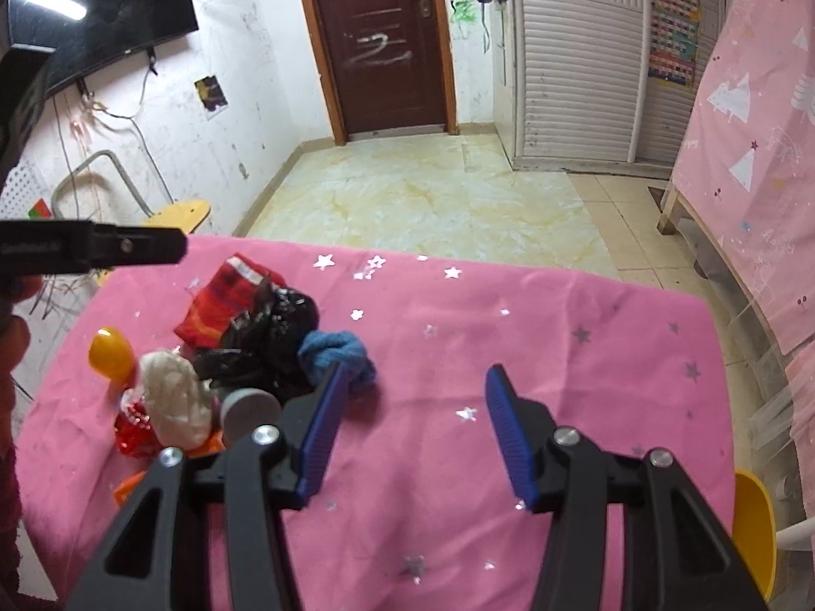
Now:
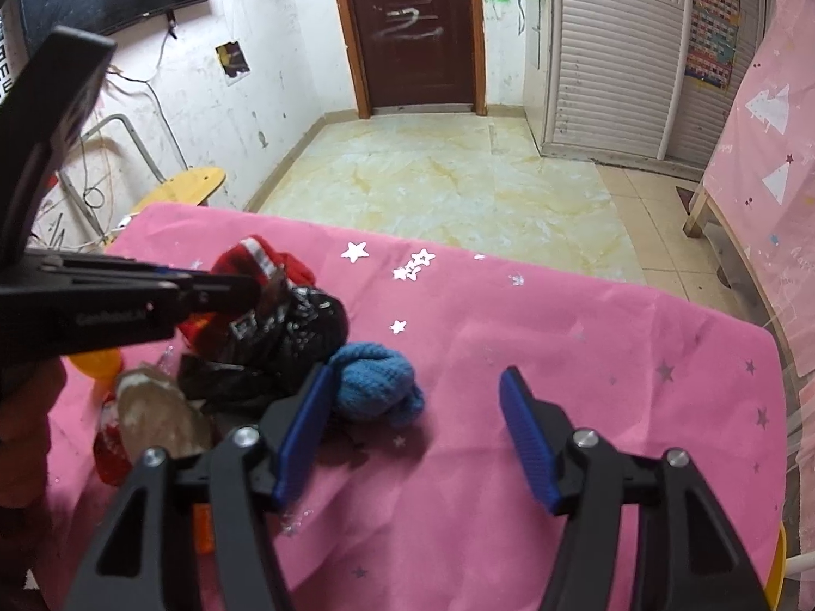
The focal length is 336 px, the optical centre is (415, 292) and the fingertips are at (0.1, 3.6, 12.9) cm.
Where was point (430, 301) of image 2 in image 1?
[381, 294]
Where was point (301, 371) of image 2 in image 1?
[283, 352]
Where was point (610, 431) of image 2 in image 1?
[529, 383]
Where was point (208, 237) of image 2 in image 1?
[201, 259]
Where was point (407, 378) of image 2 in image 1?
[362, 358]
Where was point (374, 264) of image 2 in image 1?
[339, 270]
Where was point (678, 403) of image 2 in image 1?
[597, 360]
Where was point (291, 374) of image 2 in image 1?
[275, 352]
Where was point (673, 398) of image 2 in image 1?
[591, 356]
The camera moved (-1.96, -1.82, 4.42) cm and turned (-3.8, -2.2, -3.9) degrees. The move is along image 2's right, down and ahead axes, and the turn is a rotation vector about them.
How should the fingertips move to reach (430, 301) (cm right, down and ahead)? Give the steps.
Same point in image 1: (381, 294)
Lens distortion: small
Without the rotation = (381, 294) rotated by (3.8, 2.2, 3.9) degrees = (395, 270)
Parallax in x = 395 - 430 = -35 px
Pixels from centre = 395 - 415 = -20 px
Depth = (focal length × move right - pixels from centre × move ahead) / parallax = (336 × (-1.96) - (-20) × 4.42) / (-35) = (-658.56 - (-88.4)) / (-35) = -570.16 / (-35) = 16.3 cm
Right of the camera = (x - centre x) × depth / focal length = (430 - 415) × 16.3 / 336 = 0.7 cm
Down from the camera = (y - centre y) × depth / focal length = (301 - 292) × 16.3 / 336 = 0.4 cm
From the fingertips = (right, down, depth) - fingertips = (0.7, 0.4, 16.3) - (0.1, 3.6, 12.9) = (0.6, -3.2, 3.4) cm
Would the fingertips close on that exact spot? no
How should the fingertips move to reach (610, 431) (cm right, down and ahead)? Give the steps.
Same point in image 1: (529, 383)
Lens distortion: too large to triangulate
Estimated depth ≈ 11.3 cm
Right of the camera ≈ 8.0 cm
Down from the camera ≈ 5.7 cm
From the fingertips = (right, down, depth) - fingertips = (8.0, 5.7, 11.3) - (0.1, 3.6, 12.9) = (7.9, 2.1, -1.6) cm
Would the fingertips close on that exact spot? no
